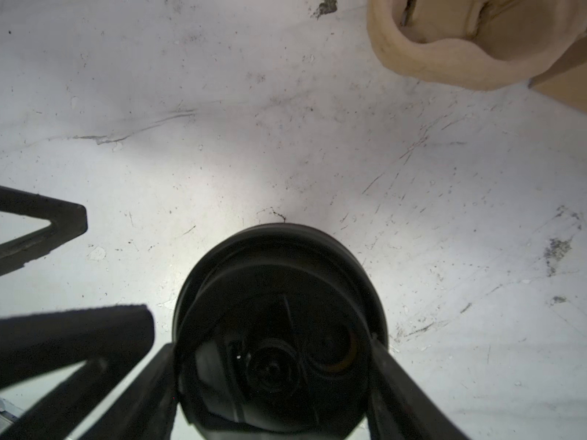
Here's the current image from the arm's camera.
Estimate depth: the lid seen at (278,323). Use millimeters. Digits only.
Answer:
87
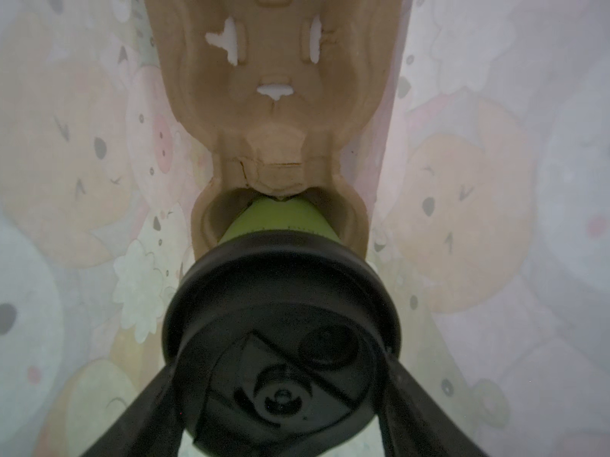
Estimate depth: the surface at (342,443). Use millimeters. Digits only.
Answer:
90
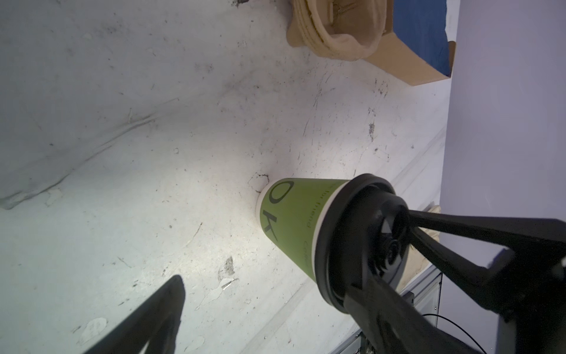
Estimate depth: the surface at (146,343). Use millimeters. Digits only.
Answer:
68
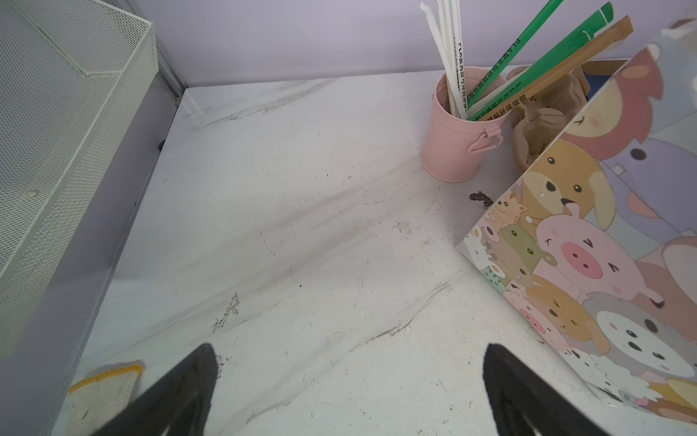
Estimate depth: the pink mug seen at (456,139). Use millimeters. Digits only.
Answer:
329
